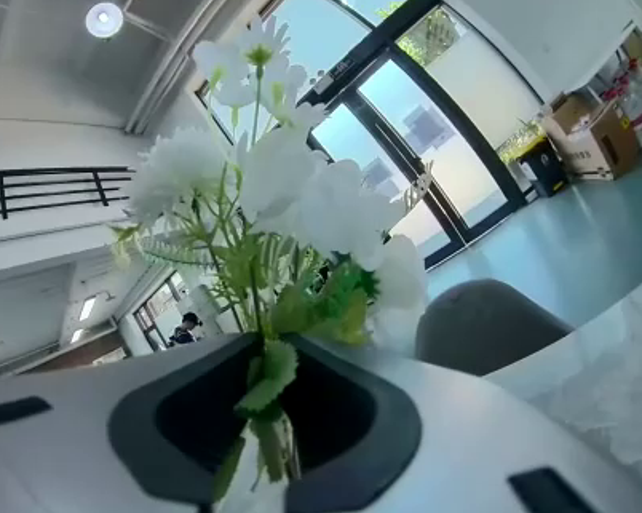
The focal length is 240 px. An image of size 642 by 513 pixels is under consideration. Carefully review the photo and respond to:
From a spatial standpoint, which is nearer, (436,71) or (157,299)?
(436,71)

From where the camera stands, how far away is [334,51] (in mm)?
2629

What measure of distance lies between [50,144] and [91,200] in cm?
129.4

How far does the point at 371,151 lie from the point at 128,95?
16.380 ft

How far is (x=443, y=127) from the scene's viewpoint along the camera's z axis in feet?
8.49

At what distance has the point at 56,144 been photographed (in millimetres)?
2006

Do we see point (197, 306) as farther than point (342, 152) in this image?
Yes

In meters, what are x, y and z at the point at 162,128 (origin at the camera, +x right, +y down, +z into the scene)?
(-2.959, -2.383, 3.521)

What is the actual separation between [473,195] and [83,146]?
5627mm

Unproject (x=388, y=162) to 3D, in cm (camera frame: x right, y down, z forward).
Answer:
(88.5, -115.6, 291.3)

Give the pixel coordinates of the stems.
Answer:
(269,429)

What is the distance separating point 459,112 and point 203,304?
446.2cm

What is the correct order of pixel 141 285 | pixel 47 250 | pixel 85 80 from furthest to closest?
1. pixel 141 285
2. pixel 85 80
3. pixel 47 250

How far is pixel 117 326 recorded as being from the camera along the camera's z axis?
555.4 centimetres

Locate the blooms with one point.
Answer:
[272,187]

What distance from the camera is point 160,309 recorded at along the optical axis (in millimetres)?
5253

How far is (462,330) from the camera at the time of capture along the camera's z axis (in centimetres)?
60.9

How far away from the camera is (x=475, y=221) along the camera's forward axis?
2.79 metres

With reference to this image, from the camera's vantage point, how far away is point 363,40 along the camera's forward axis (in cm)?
244.0
